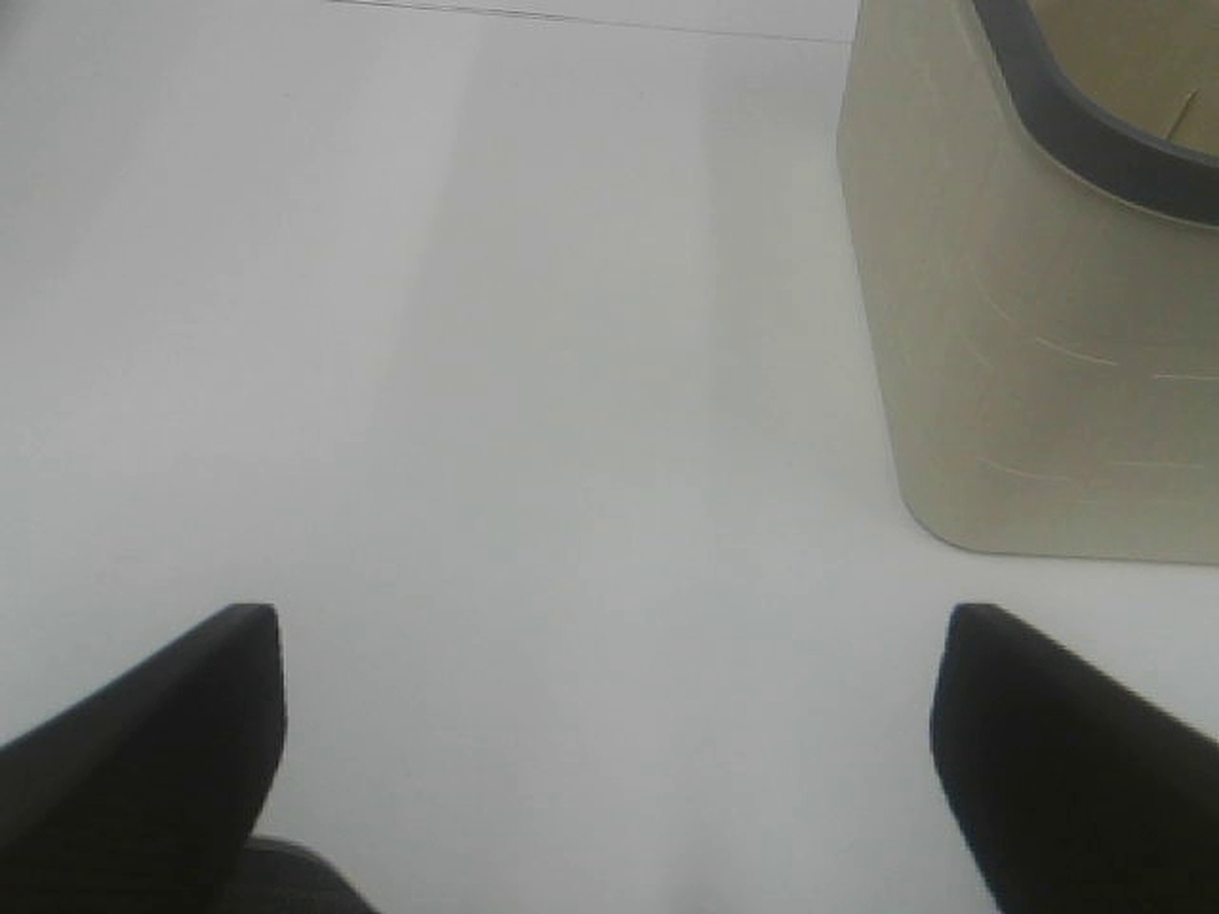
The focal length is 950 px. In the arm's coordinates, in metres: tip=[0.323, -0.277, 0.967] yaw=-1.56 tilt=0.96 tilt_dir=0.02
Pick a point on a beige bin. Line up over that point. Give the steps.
Beige bin: pixel (1010, 324)
Where the gripper would land: below the image
Gap right in the image ≈ 0.132 m
Gap up in the image ≈ 0.159 m
Image right, in the arm's axes = (cos(yaw), sin(yaw)) = (cos(-1.56), sin(-1.56)) = (0.011, -1.000)
Image up, in the arm's axes = (-sin(yaw), cos(yaw)) = (1.000, 0.011)
Move = gap right × image right + gap up × image up = 0.132 × (0.011, -1.000) + 0.159 × (1.000, 0.011) = (0.160, -0.130) m
Target = tip + move = (0.323, -0.277) + (0.160, -0.130) = (0.483, -0.407) m
Distance to move = √(0.160² + (-0.130)²) = 0.206 m
Lined up already (within 0.02 m)? 0.206 ≥ 0.02, so no
